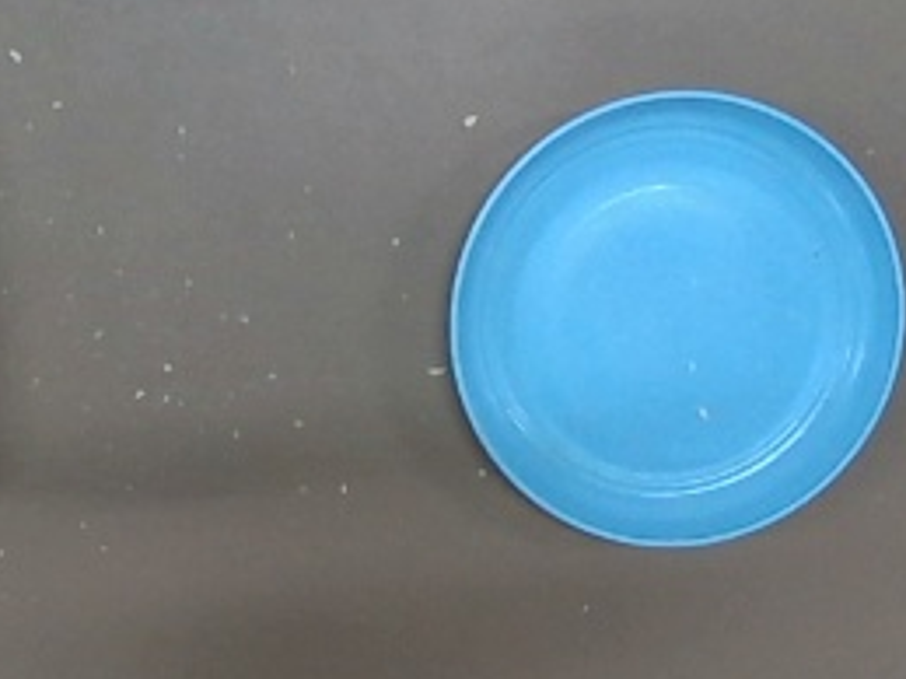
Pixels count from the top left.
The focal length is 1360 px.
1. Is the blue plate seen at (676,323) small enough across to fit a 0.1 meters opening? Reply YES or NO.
NO
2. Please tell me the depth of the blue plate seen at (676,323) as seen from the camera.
About 603 millimeters from the camera.
